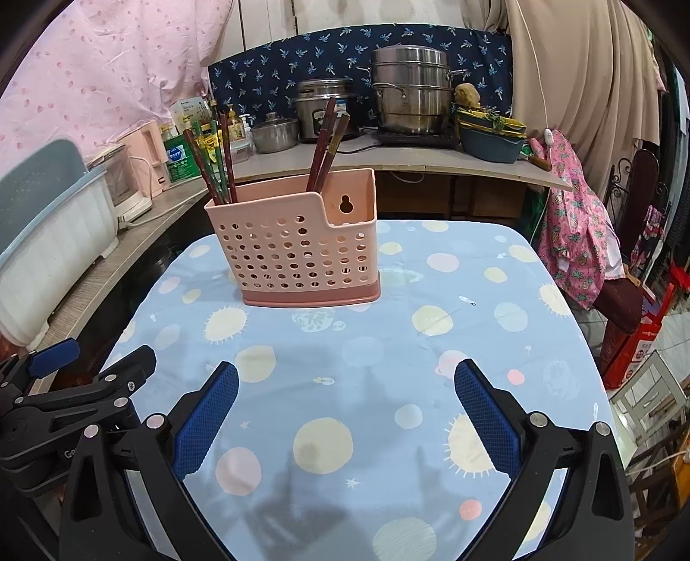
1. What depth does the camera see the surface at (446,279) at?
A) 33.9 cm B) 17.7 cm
A
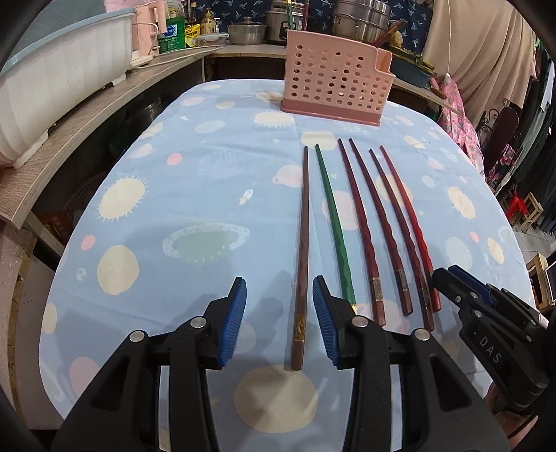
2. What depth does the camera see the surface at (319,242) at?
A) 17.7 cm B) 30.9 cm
A
